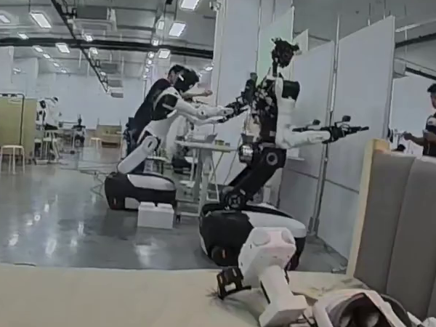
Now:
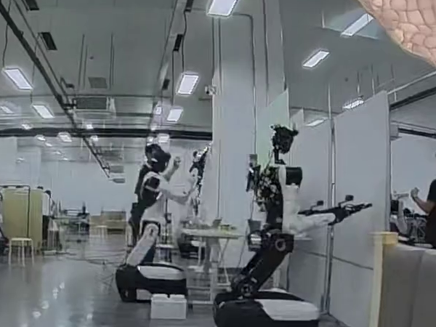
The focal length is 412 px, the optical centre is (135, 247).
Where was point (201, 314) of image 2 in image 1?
[188, 225]
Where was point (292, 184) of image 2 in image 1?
[288, 98]
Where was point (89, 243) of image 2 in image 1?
[83, 155]
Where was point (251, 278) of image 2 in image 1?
[239, 190]
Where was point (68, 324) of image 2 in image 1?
[59, 232]
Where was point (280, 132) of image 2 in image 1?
[280, 46]
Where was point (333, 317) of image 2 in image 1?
[320, 239]
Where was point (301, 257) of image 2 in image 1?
[294, 178]
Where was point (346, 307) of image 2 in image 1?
[334, 229]
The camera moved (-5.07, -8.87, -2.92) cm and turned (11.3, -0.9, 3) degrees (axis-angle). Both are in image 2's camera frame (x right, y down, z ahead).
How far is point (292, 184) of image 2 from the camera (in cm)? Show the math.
Match in image 1: (288, 98)
Lens distortion: too large to triangulate
Depth ≈ 241.9 cm
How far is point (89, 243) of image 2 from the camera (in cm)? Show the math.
Match in image 1: (83, 155)
Lens distortion: small
With the camera's turn undone = (83, 155) rotated by (-11.3, 0.9, -3) degrees = (88, 240)
Parallax in y = 240 − 243 = -3 px, too small to triangulate
Depth ≈ 669.9 cm
